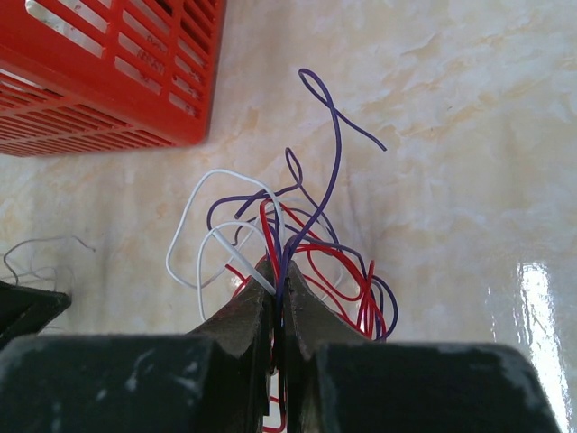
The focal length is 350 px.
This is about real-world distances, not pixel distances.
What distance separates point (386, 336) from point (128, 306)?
0.727ft

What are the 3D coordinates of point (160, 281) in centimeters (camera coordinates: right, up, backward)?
(-10.9, -5.3, -30.0)

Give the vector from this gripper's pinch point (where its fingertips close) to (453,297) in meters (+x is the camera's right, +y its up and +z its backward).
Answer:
(0.104, -0.027, -0.063)

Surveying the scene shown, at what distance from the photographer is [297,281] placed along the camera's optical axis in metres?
0.115

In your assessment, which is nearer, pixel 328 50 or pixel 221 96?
pixel 328 50

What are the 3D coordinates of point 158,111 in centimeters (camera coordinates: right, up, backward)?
(-8.9, 7.4, -24.0)

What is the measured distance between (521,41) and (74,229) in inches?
15.99

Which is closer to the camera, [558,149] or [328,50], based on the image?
[558,149]

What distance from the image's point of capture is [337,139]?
253 mm

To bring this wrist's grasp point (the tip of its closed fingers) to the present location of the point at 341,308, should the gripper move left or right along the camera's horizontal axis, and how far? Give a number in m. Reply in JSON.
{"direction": "right", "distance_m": 0.039}

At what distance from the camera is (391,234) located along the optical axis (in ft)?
0.761

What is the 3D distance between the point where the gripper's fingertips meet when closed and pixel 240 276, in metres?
0.126

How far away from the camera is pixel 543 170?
0.204 meters

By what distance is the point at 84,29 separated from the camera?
0.596ft

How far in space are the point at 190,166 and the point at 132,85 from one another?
0.101 meters

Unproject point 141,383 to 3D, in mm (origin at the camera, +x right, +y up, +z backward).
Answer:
(-13, -14, -31)

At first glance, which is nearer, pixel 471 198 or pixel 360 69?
pixel 471 198

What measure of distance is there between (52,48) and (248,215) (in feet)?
0.517

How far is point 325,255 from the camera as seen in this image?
0.247 meters

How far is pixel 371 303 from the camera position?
0.222 m

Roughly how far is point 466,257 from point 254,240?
14.6 cm

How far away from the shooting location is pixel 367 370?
0.105 feet

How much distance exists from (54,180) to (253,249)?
26.0cm

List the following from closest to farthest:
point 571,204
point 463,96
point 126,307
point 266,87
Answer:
point 571,204, point 463,96, point 266,87, point 126,307

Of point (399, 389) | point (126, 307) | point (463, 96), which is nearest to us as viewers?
point (399, 389)

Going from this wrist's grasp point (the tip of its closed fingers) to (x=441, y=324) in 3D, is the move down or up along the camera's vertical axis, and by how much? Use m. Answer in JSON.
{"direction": "down", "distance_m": 0.043}

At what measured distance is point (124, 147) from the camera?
1.027 feet
